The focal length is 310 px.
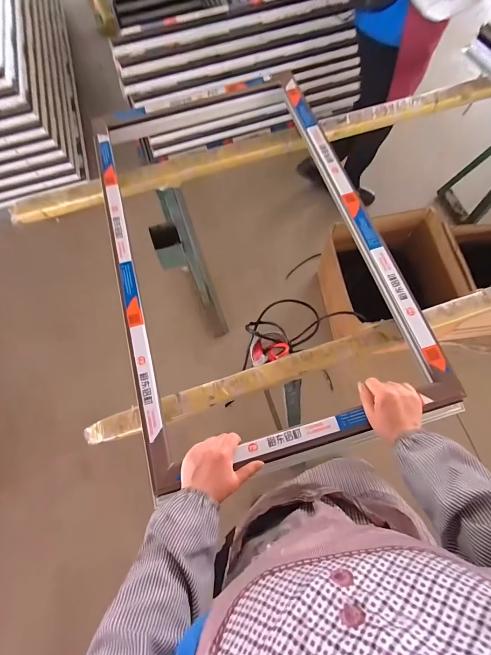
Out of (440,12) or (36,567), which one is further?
(36,567)

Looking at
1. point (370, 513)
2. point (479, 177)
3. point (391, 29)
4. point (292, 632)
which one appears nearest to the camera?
point (292, 632)

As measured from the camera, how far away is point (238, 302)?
1.89 metres

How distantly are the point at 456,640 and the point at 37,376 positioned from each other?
7.468ft

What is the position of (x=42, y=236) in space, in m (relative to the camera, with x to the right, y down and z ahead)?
(-1.358, -0.603, 2.079)

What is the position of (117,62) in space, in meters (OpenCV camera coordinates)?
(-0.622, -1.285, 1.534)

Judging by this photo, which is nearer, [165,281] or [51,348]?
[165,281]

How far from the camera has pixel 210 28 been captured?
4.753 ft

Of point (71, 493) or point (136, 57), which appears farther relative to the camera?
point (71, 493)

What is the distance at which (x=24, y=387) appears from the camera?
6.136ft

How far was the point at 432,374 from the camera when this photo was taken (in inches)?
22.43

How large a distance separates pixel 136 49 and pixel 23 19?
963mm

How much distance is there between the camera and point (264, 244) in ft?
5.96

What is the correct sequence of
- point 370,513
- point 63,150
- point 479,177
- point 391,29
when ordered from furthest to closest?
point 63,150 > point 479,177 > point 391,29 > point 370,513

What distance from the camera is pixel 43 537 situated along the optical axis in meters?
1.60

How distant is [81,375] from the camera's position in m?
2.10

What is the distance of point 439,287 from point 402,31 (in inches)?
36.88

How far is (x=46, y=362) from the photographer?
201.3cm

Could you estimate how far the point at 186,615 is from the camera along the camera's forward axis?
1.200ft

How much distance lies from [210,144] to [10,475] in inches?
87.44

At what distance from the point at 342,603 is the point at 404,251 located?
5.206ft

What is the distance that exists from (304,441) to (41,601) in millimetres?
1852

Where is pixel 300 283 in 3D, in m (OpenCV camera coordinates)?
(0.317, -0.253, 1.791)
